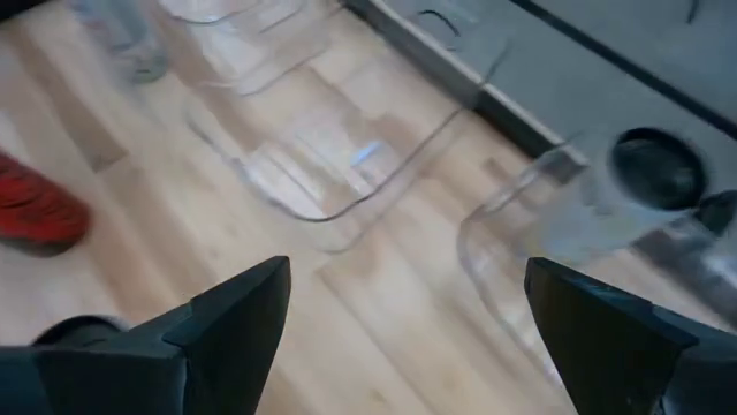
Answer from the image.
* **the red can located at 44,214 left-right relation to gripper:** left
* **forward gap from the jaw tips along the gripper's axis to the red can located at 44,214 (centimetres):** 19
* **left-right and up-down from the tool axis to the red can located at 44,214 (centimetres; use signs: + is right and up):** -29, -6
